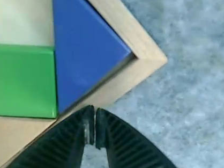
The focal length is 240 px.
Query: Quick one: depth of the green square at [17, 80], in millimetres?
Result: 114 mm
Query: depth check: the spot at pixel [53, 124] beyond the blue triangle at [85, 46]?
Result: yes
Query: How far is the tray at [106, 6] from where the picture was taken, in millimetres?
Result: 101 mm
